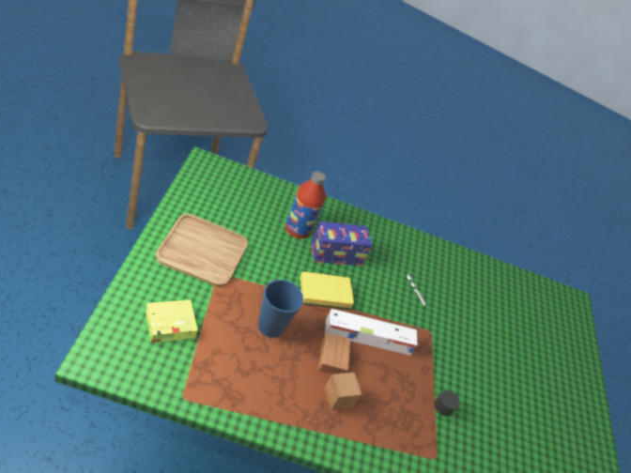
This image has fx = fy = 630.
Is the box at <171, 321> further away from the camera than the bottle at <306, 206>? no
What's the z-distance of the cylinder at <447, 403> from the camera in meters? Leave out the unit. 1.28
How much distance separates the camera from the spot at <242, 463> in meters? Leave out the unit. 1.78
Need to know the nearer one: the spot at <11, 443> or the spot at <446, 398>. spot at <446, 398>
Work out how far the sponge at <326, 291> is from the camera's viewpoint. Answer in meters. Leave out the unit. 1.40
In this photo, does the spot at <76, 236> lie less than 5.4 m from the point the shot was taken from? yes
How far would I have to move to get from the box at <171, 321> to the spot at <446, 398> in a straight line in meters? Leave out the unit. 0.58
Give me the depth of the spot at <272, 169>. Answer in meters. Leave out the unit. 2.70
